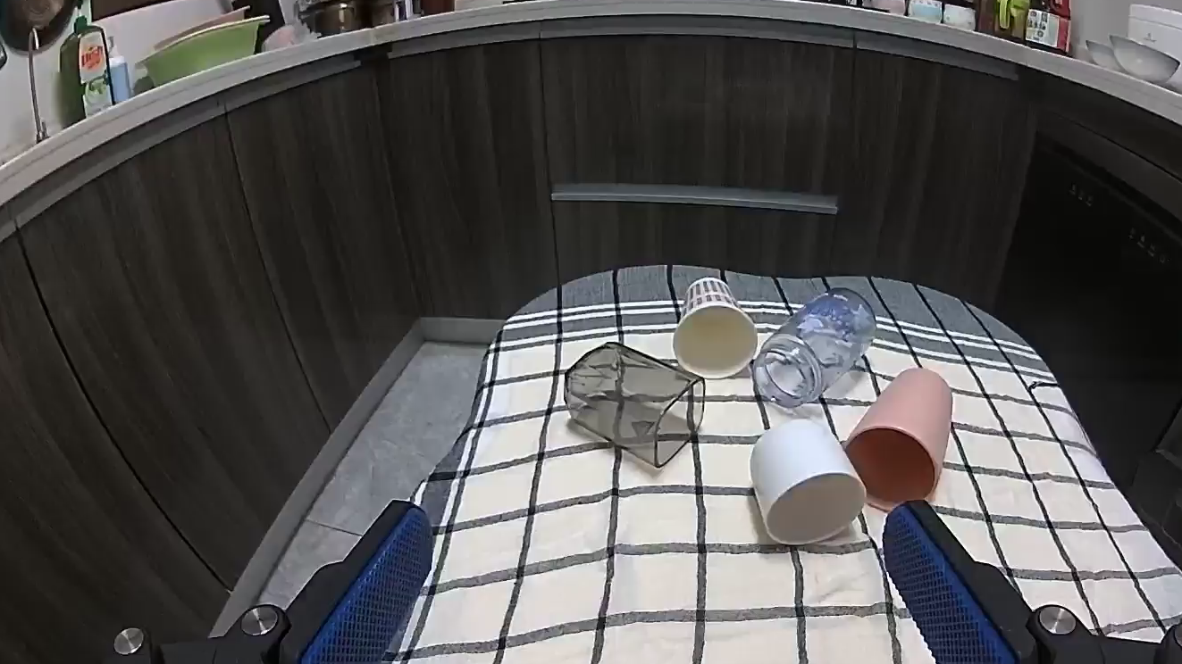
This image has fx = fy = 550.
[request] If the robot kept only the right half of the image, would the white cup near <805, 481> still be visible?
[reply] Yes.
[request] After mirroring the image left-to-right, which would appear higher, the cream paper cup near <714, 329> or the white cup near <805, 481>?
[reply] The cream paper cup.
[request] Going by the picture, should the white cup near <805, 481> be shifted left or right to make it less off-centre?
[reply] Left.
